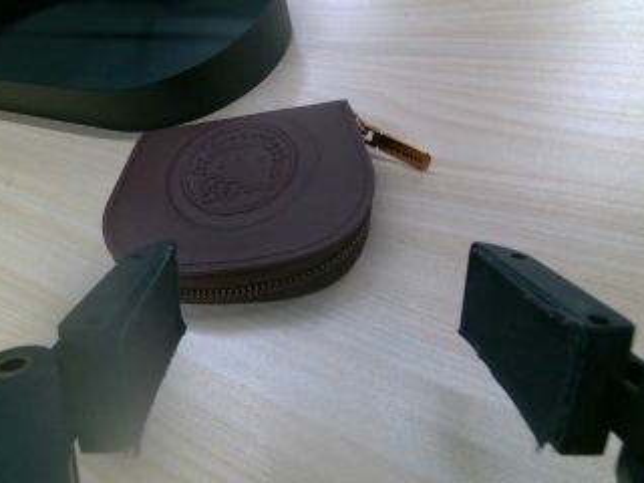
Which is closer to the camera if you compare pixel x=465, y=47 and the brown zip pouch at x=250, y=202?
brown zip pouch at x=250, y=202
Which is closer to the camera if you compare pixel x=188, y=282 and pixel x=81, y=405?
pixel x=81, y=405
Which is closer to the camera if you compare pixel x=618, y=143 and pixel x=244, y=389?
pixel x=244, y=389
